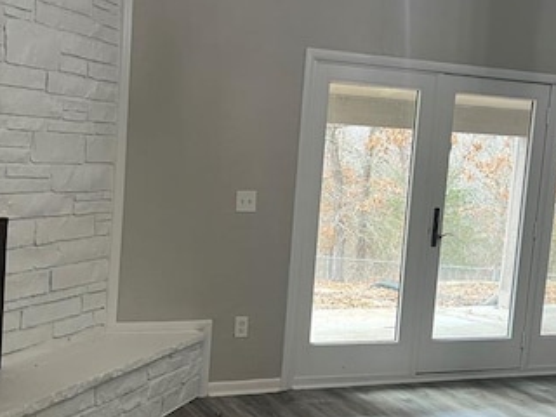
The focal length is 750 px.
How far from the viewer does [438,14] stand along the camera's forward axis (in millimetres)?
4556

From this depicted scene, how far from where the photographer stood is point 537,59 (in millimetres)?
4871

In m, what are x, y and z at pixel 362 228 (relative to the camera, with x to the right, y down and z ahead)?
(0.50, 0.12, 4.54)

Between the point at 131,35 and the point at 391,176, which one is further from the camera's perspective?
the point at 391,176

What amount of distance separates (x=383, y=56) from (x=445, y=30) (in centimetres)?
45

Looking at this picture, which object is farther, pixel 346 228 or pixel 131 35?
pixel 346 228

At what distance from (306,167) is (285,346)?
3.45 feet

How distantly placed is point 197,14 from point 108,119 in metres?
0.74

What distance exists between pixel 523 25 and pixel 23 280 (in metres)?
3.38

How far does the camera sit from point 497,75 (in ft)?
15.6

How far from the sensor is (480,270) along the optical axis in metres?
4.89

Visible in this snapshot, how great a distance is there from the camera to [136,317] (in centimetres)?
398

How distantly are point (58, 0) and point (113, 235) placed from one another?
1200 millimetres

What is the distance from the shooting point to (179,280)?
4.07 metres

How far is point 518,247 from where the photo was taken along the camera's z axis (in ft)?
16.3

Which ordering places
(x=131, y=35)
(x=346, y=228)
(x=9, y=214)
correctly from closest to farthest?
1. (x=9, y=214)
2. (x=131, y=35)
3. (x=346, y=228)

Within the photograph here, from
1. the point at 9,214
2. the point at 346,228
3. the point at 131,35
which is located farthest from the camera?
the point at 346,228

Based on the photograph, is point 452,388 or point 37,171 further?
point 452,388

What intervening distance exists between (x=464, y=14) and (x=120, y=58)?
2118 millimetres

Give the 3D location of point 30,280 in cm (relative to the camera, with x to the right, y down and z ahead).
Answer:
(-112, 33, 333)

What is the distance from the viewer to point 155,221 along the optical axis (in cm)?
399

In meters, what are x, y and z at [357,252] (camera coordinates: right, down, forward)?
(0.47, 0.27, 4.55)

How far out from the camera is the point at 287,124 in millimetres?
4245
